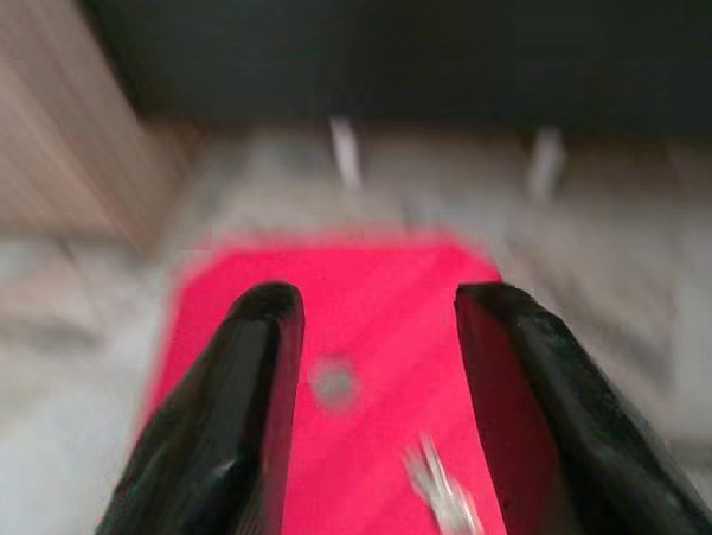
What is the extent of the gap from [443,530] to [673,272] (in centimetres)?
82.8

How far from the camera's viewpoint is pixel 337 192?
3.417 ft

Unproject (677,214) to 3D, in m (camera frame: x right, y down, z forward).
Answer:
(0.653, -0.108, 0.953)

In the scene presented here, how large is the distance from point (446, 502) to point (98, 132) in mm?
789

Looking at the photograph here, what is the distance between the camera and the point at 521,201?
998mm

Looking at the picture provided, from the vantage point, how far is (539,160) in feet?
3.04

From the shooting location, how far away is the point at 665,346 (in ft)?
2.63

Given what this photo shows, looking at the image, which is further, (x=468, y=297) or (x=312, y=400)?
(x=312, y=400)

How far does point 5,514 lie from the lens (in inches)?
28.30

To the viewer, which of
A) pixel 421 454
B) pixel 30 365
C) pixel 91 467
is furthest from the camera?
pixel 30 365

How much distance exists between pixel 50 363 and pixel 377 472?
791mm

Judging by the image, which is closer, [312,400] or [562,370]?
[562,370]

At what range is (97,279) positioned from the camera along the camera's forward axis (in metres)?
0.95

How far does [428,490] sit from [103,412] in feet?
2.30

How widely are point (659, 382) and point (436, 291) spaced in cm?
62.1

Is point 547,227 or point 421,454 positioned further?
point 547,227

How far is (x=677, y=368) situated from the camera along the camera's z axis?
782 mm

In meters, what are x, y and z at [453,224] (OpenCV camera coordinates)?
(0.198, -0.086, 0.968)

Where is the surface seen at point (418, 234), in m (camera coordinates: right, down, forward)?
(0.126, -0.066, 0.958)

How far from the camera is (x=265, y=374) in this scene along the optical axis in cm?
6.5

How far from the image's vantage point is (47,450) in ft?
2.52

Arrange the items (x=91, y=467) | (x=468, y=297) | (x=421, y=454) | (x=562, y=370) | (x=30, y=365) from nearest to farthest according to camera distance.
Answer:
(x=562, y=370)
(x=468, y=297)
(x=421, y=454)
(x=91, y=467)
(x=30, y=365)

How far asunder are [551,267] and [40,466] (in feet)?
3.05
